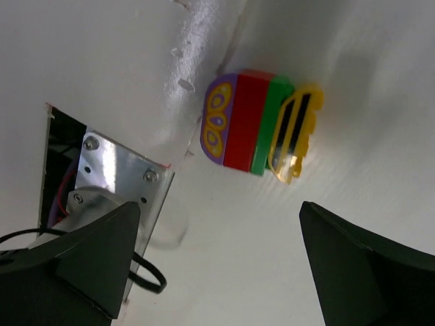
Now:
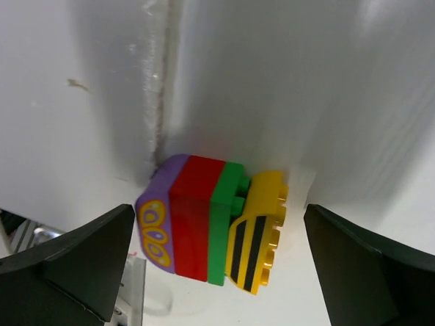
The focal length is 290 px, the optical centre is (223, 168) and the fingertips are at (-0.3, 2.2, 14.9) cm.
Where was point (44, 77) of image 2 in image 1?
out of view
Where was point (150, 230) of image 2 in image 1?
[213, 115]
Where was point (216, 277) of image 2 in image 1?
[258, 167]
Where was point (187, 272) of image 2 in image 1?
[233, 162]
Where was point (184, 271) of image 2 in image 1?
[231, 161]
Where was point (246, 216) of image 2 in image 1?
[295, 95]
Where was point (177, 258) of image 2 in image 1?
[229, 146]
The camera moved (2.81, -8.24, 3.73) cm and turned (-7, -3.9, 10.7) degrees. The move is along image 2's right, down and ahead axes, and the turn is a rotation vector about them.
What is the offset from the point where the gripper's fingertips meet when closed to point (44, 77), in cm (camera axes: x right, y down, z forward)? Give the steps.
Match in image 1: out of view, so can't triangulate
Depth ≈ 13.9 cm
Right of the camera = (x - centre x) · depth / focal length = (44 - 223) · 13.9 / 290 = -8.6 cm
Down from the camera = (y - centre y) · depth / focal length = (77 - 168) · 13.9 / 290 = -4.4 cm
From the fingertips = (right, down, depth) - fingertips = (-8.6, -4.4, 13.9) - (-0.3, 2.2, 14.9) = (-8.3, -6.6, -1.0) cm
If I closed now, would that point be between the fingertips? no
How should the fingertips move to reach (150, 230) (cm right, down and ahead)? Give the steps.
Match in image 1: (213, 115)
Lens distortion: small
With the camera's turn undone = (213, 115) rotated by (7, 3.9, -10.7) degrees = (219, 79)
Shift in y = 79 - 230 = -151 px
Pixels from centre = 79 - 168 = -89 px
Depth = (focal length · move down - pixels from centre · move ahead) / shift = (290 · (-8.24) - (-89) · 3.73) / (-151) = (-2389.6 - (-331.97)) / (-151) = -2057.63 / (-151) = 13.6 cm
Right of the camera = (x - centre x) · depth / focal length = (150 - 223) · 13.6 / 290 = -3.4 cm
Down from the camera = (y - centre y) · depth / focal length = (230 - 168) · 13.6 / 290 = 2.9 cm
From the fingertips = (right, down, depth) - fingertips = (-3.4, 2.9, 13.6) - (-0.3, 2.2, 14.9) = (-3.1, 0.7, -1.3) cm
If I closed now, would that point be between the fingertips? maybe
